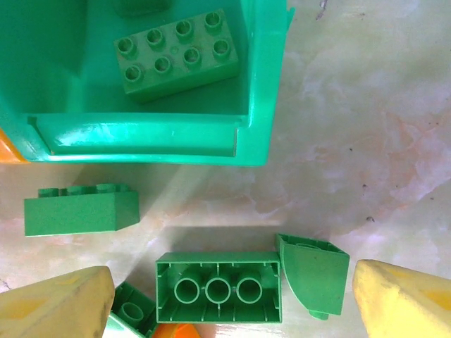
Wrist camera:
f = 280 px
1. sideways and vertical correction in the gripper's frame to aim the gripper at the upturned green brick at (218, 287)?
0.6 cm to the left and 4.6 cm down
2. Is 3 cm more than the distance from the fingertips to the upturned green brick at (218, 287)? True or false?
false
